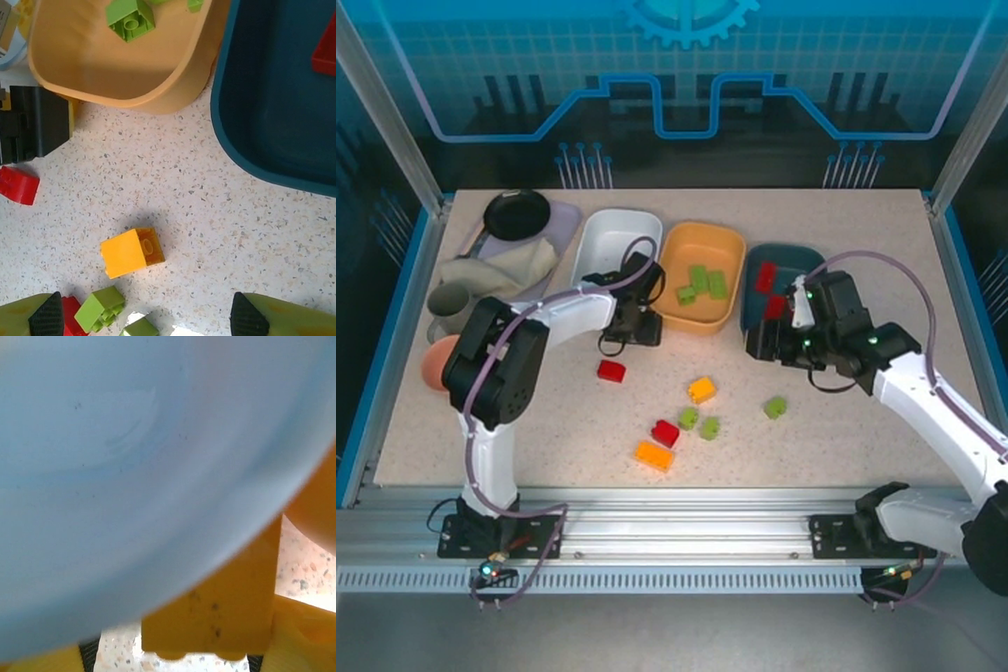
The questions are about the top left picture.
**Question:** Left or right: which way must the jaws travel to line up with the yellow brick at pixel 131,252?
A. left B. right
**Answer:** A

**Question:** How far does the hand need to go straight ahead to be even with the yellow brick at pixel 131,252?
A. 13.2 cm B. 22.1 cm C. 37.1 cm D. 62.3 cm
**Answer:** A

